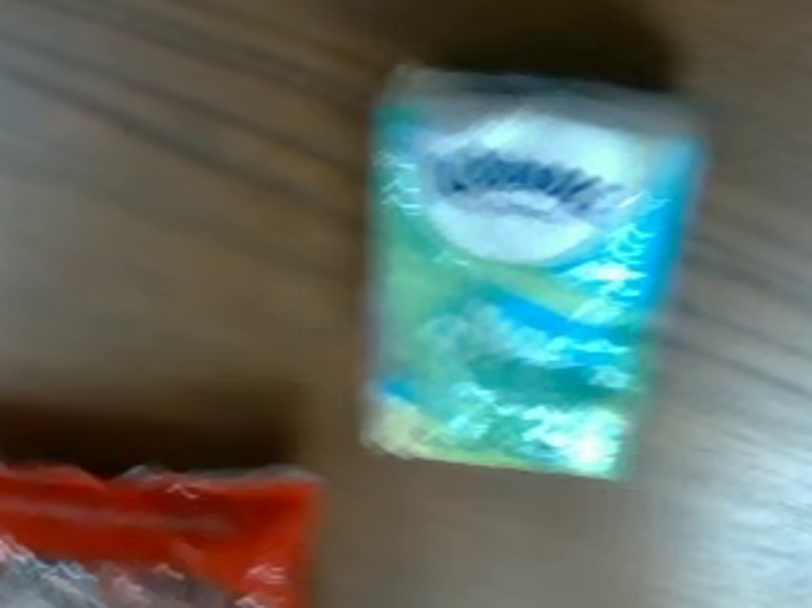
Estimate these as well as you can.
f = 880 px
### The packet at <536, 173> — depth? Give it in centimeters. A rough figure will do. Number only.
15

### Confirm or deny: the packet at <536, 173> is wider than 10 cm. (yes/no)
no

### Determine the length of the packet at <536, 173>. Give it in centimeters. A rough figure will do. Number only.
7

